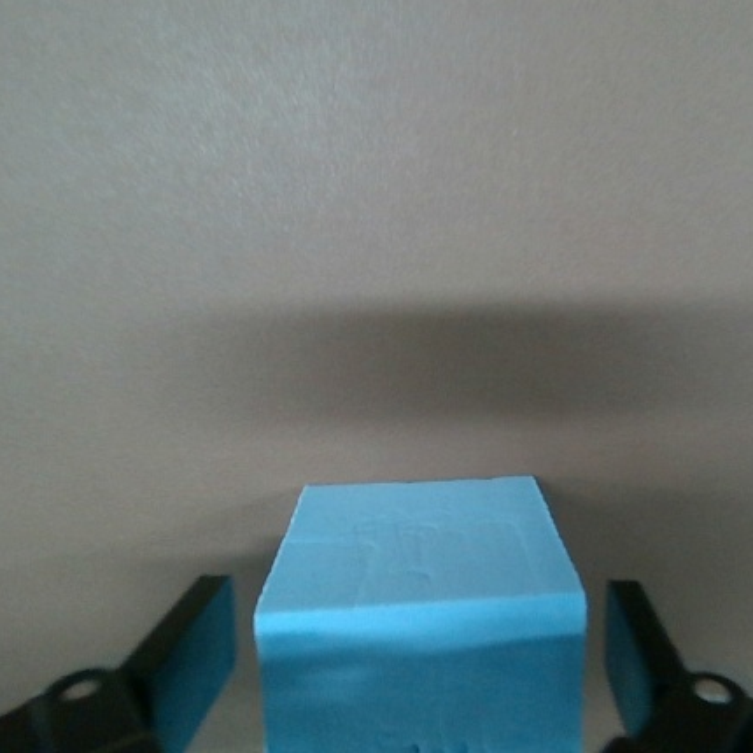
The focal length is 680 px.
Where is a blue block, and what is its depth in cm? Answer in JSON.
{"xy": [421, 620], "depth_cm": 12.5}
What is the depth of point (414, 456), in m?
0.188
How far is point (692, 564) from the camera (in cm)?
20.0
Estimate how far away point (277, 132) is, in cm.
17.1
